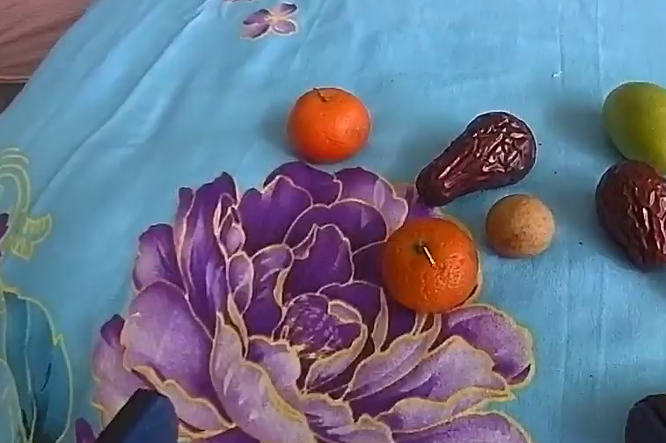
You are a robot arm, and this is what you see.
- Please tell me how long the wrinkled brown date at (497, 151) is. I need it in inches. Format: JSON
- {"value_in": 2.1}
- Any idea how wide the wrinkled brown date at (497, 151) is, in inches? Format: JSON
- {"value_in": 1.1}
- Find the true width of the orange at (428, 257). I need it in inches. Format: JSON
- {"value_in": 1.4}
